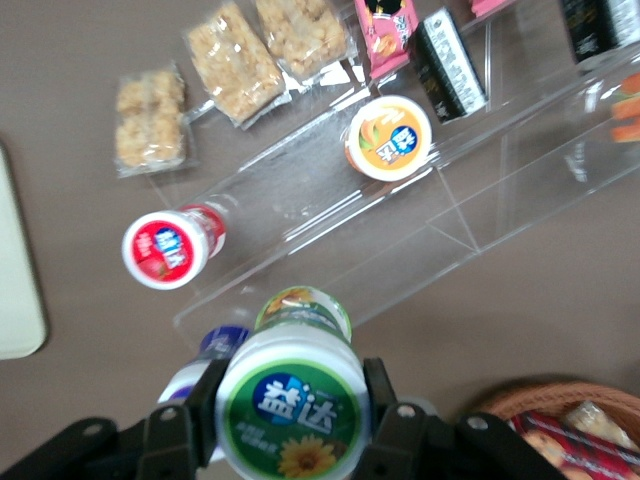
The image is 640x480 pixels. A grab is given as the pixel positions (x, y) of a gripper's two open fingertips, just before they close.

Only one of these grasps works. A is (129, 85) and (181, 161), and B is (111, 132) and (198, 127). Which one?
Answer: B

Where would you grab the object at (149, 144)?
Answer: [[114, 126], [195, 118]]

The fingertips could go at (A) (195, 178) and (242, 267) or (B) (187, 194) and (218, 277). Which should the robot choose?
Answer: B

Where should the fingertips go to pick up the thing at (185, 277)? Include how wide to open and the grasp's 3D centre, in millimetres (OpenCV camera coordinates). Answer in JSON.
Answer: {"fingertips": [[154, 199], [203, 286]], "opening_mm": 76, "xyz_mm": [-111, 2, 295]}

